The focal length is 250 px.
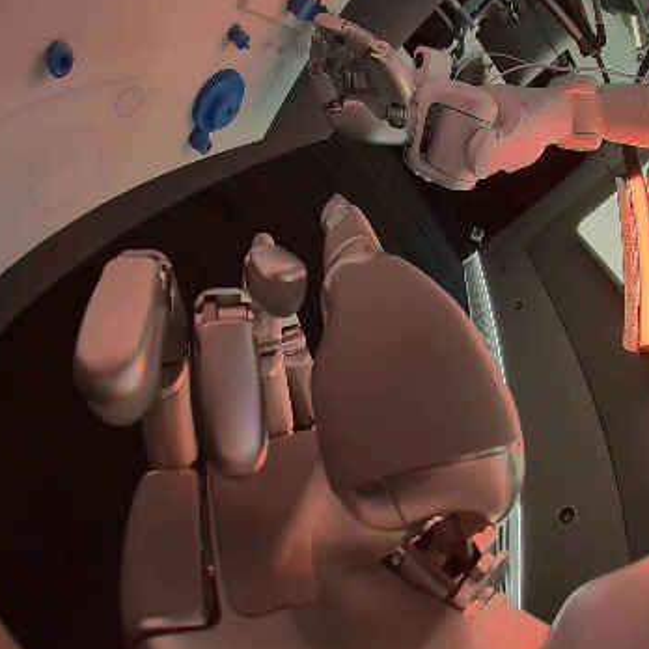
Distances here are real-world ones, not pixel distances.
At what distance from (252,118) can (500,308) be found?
7.526 ft

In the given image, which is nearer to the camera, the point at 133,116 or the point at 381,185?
the point at 133,116

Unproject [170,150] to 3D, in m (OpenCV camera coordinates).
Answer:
(-0.161, -0.137, 0.203)

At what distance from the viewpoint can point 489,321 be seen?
1930mm

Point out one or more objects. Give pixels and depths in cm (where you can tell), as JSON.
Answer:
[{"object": "gear", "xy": [217, 109], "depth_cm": 19.1}, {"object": "board", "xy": [27, 114]}]

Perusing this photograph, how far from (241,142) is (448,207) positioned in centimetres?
269.7

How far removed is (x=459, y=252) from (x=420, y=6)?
2.627 meters

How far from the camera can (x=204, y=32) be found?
12.5cm

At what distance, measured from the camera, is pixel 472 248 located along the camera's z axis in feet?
8.255

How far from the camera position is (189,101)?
0.174 metres

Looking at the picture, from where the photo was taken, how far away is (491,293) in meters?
2.067

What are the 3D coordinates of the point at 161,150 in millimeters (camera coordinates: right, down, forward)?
(-163, -131, 192)

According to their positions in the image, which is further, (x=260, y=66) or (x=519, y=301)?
(x=519, y=301)

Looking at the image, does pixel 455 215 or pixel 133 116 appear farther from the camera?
pixel 455 215

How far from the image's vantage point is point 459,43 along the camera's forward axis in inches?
35.33

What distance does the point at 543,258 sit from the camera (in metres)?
1.691

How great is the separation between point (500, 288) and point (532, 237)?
0.583 meters

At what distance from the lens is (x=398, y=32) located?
38.3cm
